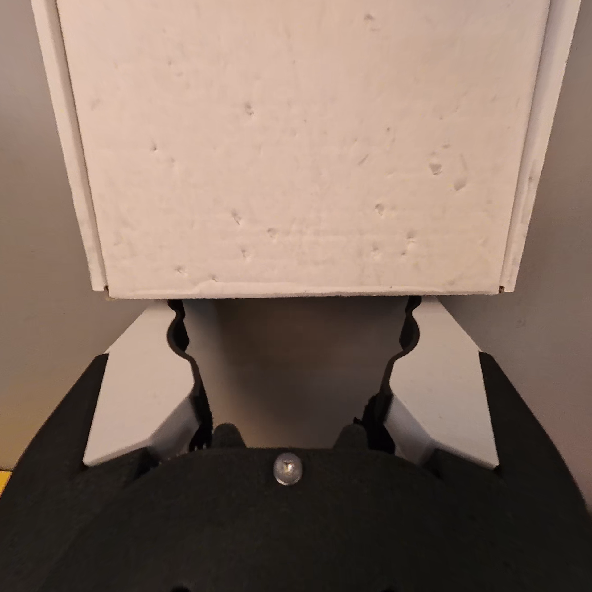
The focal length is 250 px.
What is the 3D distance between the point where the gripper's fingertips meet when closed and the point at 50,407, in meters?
0.19

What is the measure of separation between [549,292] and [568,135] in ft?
0.27

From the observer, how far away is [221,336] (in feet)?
0.50

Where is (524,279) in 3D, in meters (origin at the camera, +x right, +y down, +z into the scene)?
(0.132, -0.010, 0.144)

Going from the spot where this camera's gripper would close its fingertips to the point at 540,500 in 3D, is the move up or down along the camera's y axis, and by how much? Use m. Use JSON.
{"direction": "down", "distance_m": 0.054}

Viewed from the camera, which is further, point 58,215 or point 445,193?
point 58,215

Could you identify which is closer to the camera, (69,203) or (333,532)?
(333,532)

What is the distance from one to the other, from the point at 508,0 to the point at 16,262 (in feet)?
0.80

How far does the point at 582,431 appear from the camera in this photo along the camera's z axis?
166 millimetres

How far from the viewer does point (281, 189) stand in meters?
0.09

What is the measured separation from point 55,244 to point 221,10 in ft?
0.47

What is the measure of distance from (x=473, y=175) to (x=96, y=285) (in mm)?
140

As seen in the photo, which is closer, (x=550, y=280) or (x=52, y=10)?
(x=52, y=10)

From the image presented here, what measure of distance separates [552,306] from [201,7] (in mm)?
215

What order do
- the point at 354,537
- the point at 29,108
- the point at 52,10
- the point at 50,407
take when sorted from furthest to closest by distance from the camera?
the point at 50,407 > the point at 29,108 > the point at 52,10 > the point at 354,537

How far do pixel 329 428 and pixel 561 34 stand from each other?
0.656ft

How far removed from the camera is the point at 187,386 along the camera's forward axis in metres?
0.07

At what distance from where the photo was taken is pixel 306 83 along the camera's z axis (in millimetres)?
78

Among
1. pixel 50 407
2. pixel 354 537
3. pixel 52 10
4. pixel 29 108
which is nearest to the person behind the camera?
pixel 354 537

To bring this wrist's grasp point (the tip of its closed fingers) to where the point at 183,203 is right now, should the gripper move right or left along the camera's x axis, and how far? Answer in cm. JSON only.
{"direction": "left", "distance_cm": 3.8}

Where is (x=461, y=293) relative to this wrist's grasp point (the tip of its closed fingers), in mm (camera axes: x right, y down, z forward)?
(63, 13, -58)

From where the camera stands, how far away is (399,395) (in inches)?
2.67

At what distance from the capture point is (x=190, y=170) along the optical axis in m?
0.08

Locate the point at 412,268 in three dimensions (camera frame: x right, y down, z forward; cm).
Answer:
(4.3, -1.0, 9.2)

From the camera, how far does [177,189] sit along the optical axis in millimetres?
85

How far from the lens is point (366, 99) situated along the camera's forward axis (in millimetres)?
79

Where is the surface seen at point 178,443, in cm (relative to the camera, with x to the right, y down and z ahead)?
(-3.2, 4.0, 6.8)
